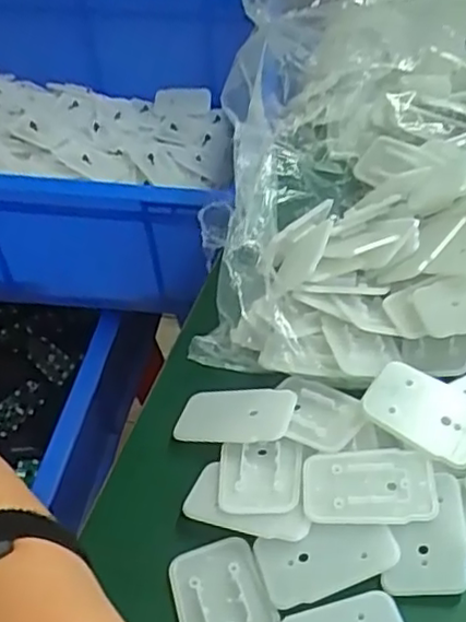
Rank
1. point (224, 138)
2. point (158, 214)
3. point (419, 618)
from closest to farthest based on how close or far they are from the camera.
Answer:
point (419, 618) < point (158, 214) < point (224, 138)

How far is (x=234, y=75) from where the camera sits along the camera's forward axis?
1.580ft

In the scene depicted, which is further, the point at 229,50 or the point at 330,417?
the point at 229,50

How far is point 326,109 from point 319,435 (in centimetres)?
32.8

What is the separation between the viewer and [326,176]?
530 millimetres

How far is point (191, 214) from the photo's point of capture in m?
0.570

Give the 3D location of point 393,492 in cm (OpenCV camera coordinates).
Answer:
(8.2, 9.3, 33.9)

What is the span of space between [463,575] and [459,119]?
365 millimetres

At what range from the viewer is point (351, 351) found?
0.402 metres

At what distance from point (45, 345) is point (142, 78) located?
1.157 feet

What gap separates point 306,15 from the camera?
45.7cm

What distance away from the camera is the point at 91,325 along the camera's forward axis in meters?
0.746

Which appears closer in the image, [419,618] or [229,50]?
[419,618]

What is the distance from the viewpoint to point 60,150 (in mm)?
749

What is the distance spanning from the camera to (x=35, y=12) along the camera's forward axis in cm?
78.9

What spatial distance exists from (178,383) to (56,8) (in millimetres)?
515

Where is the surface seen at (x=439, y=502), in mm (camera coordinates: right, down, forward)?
(105, 97, 333)

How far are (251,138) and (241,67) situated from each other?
6.2cm

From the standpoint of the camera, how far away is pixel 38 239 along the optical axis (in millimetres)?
626

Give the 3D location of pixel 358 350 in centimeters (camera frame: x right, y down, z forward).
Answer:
(7.5, 2.3, 40.5)

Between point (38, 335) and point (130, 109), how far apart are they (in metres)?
0.277

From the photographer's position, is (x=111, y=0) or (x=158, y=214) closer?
(x=158, y=214)

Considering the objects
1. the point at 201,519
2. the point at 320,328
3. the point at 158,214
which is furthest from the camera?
the point at 158,214
